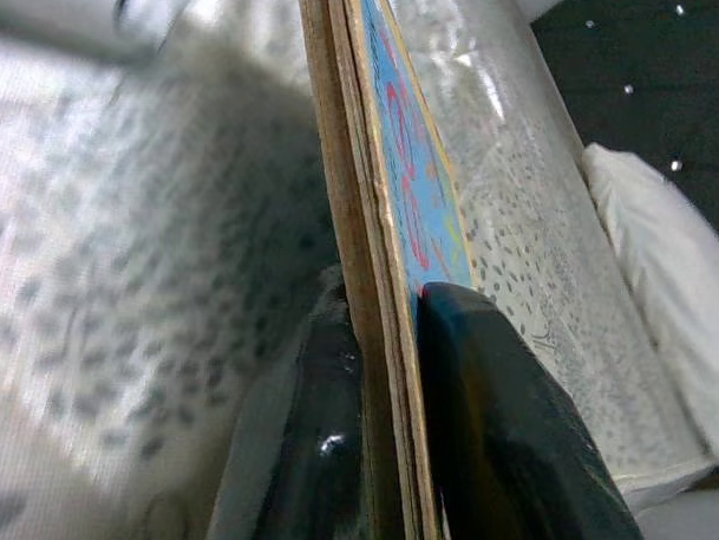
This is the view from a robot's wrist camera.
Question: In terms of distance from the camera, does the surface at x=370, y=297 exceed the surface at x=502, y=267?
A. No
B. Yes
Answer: A. No

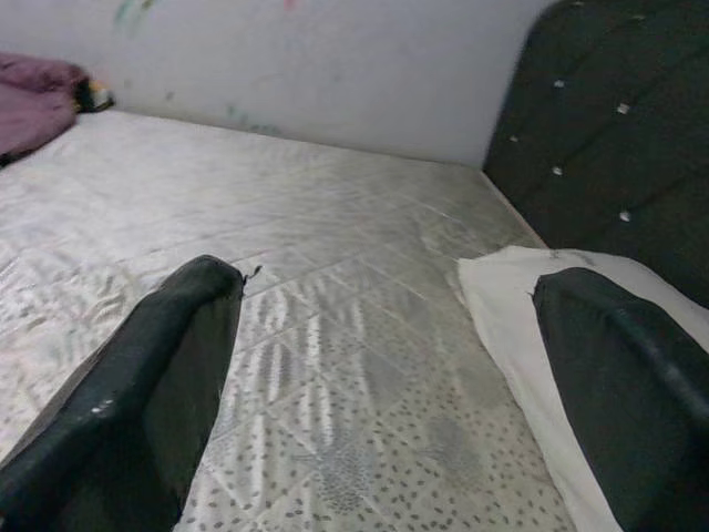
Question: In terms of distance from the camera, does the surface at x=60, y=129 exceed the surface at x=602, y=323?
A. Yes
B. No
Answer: A. Yes

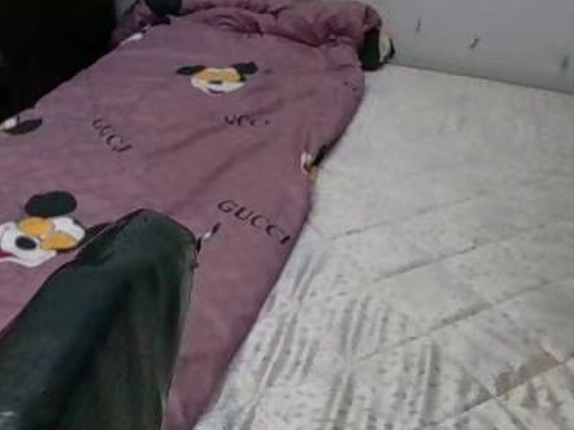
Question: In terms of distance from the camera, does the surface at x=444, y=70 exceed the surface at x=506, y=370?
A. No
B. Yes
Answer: B. Yes

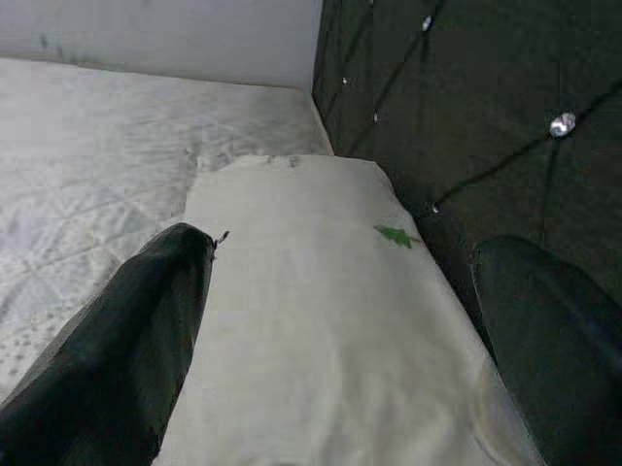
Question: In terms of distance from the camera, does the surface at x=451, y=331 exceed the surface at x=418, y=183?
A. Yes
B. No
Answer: B. No

